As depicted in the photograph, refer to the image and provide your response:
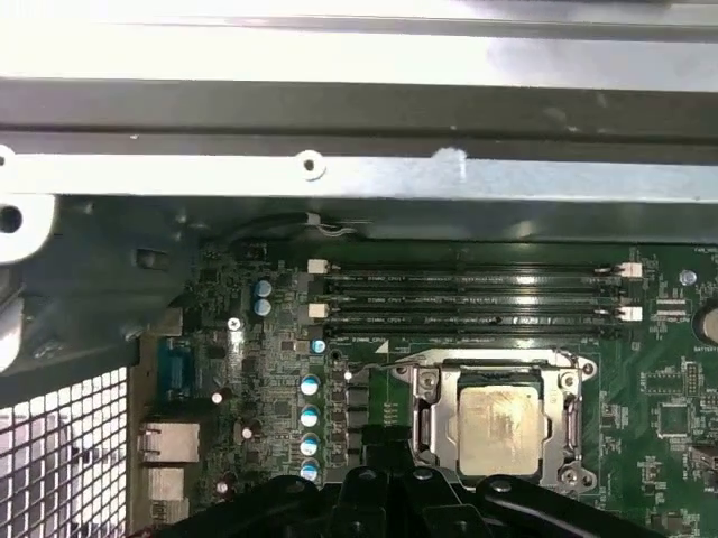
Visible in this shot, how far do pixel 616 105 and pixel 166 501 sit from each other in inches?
8.80

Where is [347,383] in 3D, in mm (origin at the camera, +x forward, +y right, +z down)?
(217, -4, 54)

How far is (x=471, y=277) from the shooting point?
221mm

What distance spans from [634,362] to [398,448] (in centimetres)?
15.6

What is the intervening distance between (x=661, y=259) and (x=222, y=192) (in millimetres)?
234

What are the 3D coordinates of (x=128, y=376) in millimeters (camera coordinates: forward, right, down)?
(183, -94, 42)

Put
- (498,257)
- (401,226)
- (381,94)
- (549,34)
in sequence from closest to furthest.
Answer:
(381,94)
(401,226)
(498,257)
(549,34)

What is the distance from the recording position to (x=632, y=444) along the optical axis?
0.729 ft

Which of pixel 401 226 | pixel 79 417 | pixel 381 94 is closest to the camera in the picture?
pixel 381 94

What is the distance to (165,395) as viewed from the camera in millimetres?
208

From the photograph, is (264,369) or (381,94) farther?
(264,369)

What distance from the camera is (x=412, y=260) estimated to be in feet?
0.72

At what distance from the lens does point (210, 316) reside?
0.22m

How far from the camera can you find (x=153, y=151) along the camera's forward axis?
2.82 inches

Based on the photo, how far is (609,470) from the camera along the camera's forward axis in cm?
22.1

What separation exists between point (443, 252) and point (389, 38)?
5.03 inches

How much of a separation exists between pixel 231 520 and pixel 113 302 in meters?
0.07

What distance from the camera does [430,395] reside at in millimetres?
216

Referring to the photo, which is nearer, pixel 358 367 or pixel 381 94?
pixel 381 94

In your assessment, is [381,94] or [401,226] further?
[401,226]

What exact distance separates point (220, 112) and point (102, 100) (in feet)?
0.06

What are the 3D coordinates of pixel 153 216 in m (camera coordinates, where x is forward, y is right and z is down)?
(0.135, -0.062, -0.017)

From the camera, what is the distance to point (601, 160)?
7.3 centimetres
